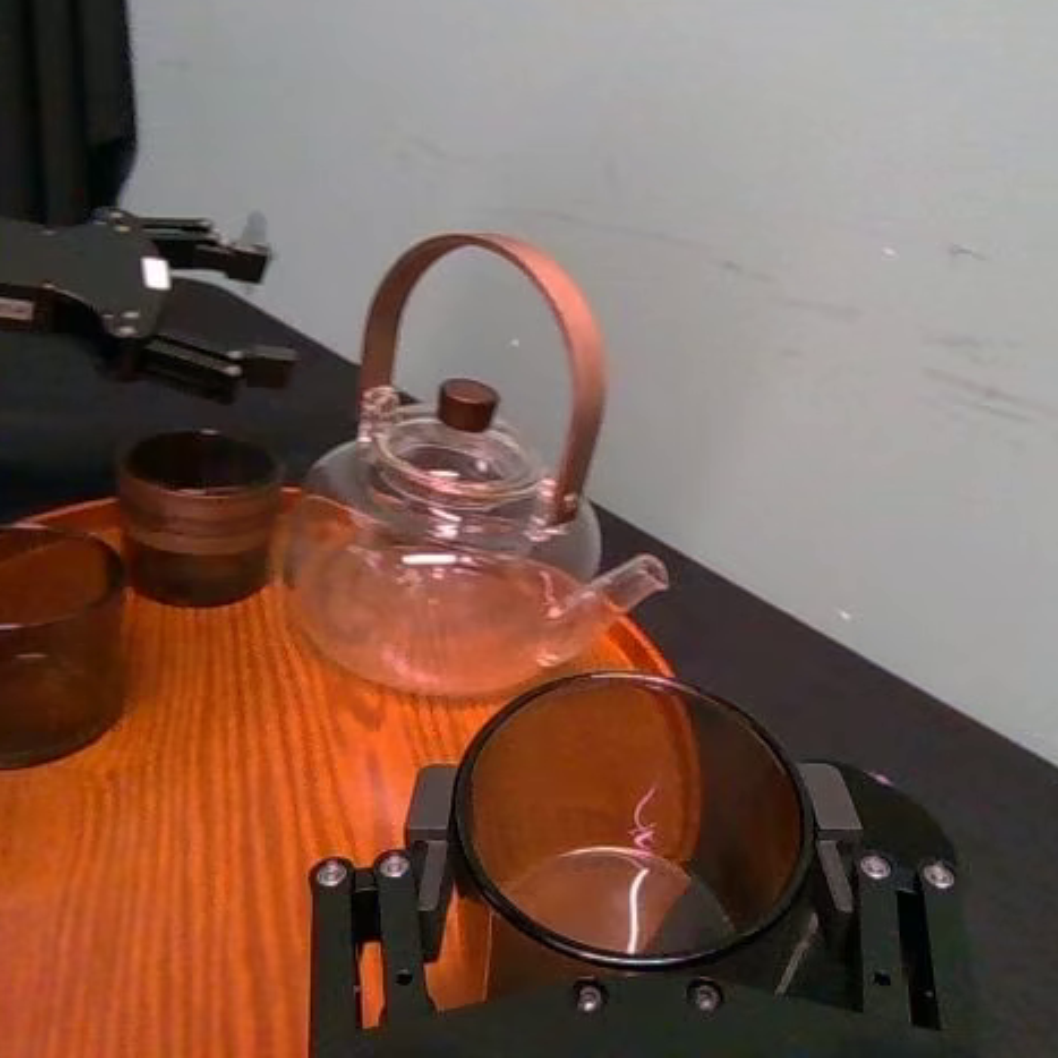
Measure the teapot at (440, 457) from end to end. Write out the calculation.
True size ≈ 18.7 cm
Edge pixels: (389, 273), (505, 687)
Size in the image = √((505 − 389)² + (687 − 273)²) = 430 px
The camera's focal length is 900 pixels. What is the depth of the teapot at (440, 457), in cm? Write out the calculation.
Distance from the camera = focal length × true size ÷ size in the image = 900 × 18.7 ÷ 430 = 39.1 cm
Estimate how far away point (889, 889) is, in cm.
15.0
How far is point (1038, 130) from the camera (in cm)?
41.5
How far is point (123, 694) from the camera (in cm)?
34.1
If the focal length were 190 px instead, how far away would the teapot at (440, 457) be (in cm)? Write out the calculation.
Distance from the camera = focal length × true size ÷ size in the image = 190 × 18.7 ÷ 430 = 8.3 cm
